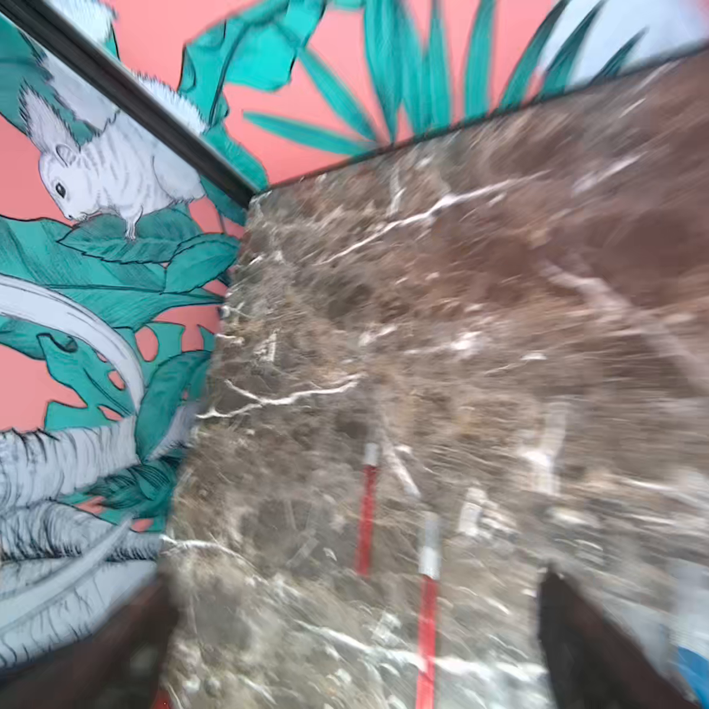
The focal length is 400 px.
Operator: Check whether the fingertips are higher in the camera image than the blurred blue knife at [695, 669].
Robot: yes
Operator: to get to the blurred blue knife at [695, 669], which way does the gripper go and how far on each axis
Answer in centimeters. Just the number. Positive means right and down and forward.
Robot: [20.8, 17.3, 7.7]
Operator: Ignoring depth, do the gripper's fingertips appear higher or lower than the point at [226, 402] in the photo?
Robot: lower
